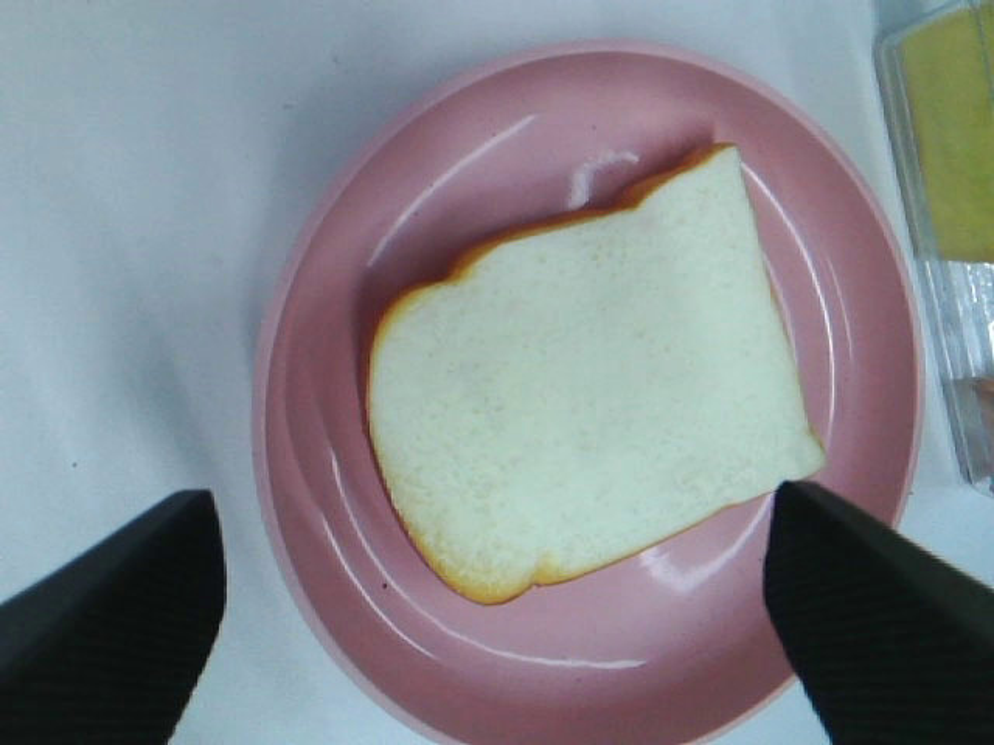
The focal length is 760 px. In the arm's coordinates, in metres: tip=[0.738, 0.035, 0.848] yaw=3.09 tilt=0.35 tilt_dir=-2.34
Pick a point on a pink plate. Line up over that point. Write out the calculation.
Pink plate: at (654, 647)
Going straight down, the gripper lands at: (408, 420)
Error right in the image ≈ 0.086 m
Error up in the image ≈ -0.084 m
Image right, in the arm's axes = (cos(yaw), sin(yaw)) = (cos(3.09), sin(3.09)) = (-0.999, 0.052)
Image up, in the arm's axes = (-sin(yaw), cos(yaw)) = (-0.052, -0.999)
Move = error right * image right + error up * image up = 0.086 * (-0.999, 0.052) + (-0.084) * (-0.052, -0.999) = (-0.082, 0.088) m
New position = tip + move = (0.738, 0.035) + (-0.082, 0.088) = (0.656, 0.123) m
Length of the move = sqrt((-0.082)^2 + 0.088^2) = 0.120 m
Lined up before the move (within 0.02 m)? 0.120 >= 0.02, so no
